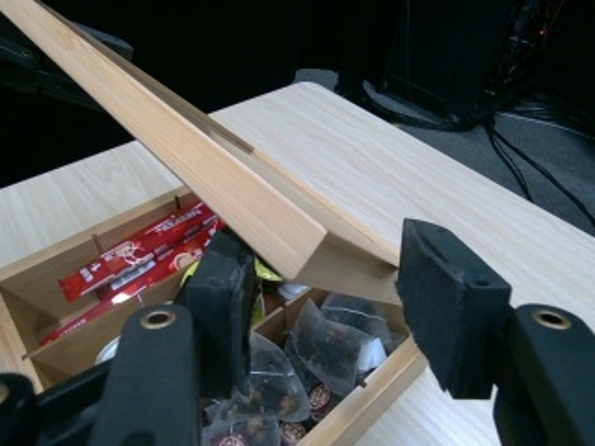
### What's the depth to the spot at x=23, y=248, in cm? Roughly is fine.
38

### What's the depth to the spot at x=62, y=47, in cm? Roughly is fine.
13

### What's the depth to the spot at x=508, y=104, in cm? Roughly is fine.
190

